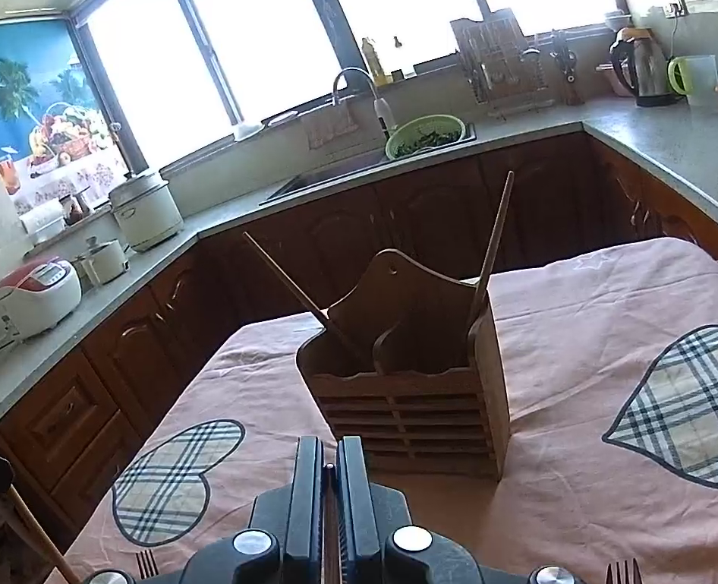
Q: Estimate the distance between the camera and point (581, 247). Answer in meters.
A: About 1.31 m
Q: distance point (580, 214) and point (118, 367)
Answer in meters.
A: About 1.39 m
Q: Where along the depth axis is point (190, 298), counting from the camera, in meters?
A: About 1.50 m
Q: Range to point (118, 367), in meters?
A: About 1.14 m
